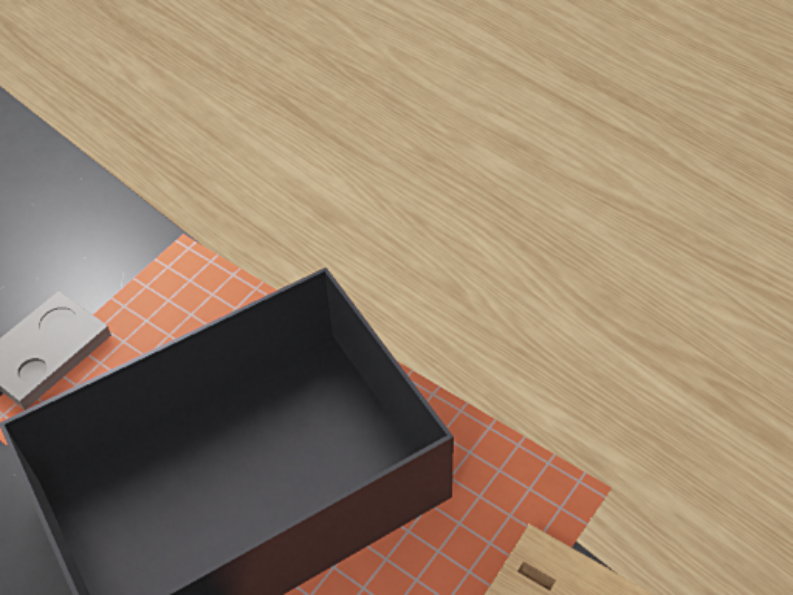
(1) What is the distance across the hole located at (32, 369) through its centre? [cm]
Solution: approximately 3 cm
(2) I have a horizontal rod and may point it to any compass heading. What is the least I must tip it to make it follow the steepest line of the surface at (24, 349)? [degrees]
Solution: approximately 0 deg
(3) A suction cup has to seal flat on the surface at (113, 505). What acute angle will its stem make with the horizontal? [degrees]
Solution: approximately 90 deg
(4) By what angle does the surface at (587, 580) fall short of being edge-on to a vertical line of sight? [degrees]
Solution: approximately 90 deg
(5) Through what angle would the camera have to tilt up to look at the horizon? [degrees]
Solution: approximately 52 deg
